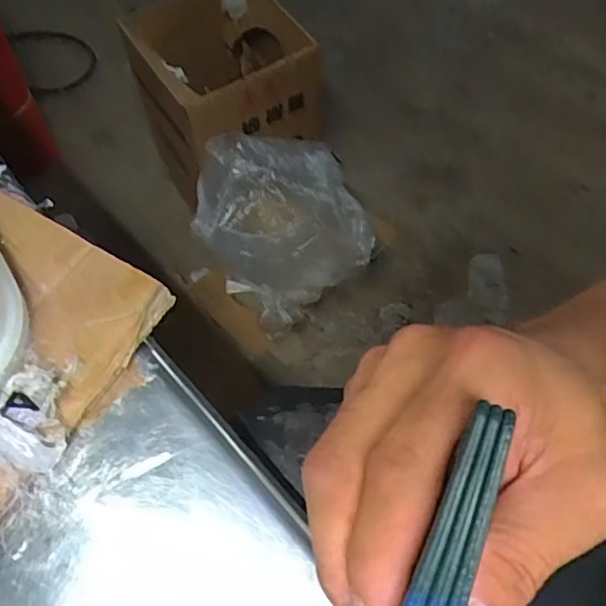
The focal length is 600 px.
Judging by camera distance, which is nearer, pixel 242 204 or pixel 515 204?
pixel 242 204

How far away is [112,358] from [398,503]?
7.71 inches

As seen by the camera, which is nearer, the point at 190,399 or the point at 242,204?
the point at 190,399

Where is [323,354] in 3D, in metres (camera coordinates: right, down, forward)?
(0.036, 0.089, 1.040)

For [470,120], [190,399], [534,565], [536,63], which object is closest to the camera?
[534,565]

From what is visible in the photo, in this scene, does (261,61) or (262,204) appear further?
(261,61)

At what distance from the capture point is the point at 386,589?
0.150 m

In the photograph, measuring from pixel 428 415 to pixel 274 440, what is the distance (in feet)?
0.627

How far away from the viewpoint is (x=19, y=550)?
268mm

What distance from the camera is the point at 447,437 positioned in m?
0.153

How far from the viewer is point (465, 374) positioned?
162mm

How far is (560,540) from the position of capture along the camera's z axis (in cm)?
16.4

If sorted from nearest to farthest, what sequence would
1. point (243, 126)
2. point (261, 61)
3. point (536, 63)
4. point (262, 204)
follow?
point (262, 204) < point (243, 126) < point (261, 61) < point (536, 63)

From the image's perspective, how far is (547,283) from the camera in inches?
45.34

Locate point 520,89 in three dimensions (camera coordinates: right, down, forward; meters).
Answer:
(0.459, -0.451, 1.263)

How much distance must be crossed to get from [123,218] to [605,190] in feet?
3.269

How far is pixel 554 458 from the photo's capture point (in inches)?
6.76

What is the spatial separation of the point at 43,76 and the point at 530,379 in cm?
135.3

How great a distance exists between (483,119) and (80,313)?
1.250 meters

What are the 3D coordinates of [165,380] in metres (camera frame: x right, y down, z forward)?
(-0.071, 0.040, 0.306)

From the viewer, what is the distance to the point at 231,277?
0.989 m

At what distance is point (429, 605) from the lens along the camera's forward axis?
13.8 cm

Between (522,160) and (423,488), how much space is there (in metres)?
1.263
